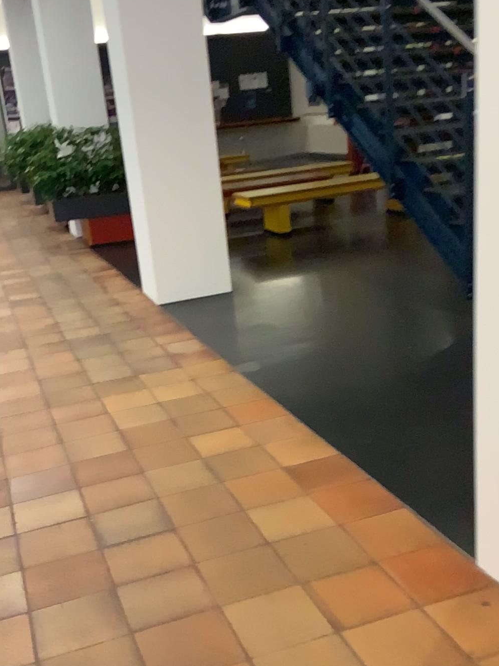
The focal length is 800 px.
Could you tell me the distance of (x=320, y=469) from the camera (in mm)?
3023

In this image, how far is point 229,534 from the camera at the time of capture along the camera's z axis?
2617 millimetres

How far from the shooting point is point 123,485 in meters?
3.06

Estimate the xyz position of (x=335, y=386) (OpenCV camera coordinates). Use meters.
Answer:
(0.42, 0.26, 3.86)

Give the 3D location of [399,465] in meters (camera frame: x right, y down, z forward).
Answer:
(0.56, 0.50, 2.98)

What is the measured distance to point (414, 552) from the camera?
2.41m

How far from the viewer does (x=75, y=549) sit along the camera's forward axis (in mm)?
2615

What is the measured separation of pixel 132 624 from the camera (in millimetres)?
2186

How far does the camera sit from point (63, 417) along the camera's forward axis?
382 centimetres

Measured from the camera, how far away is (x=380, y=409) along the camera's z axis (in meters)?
3.52

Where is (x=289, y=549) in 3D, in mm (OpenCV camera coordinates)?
(128, 683, 2493)

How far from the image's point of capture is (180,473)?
10.2 feet
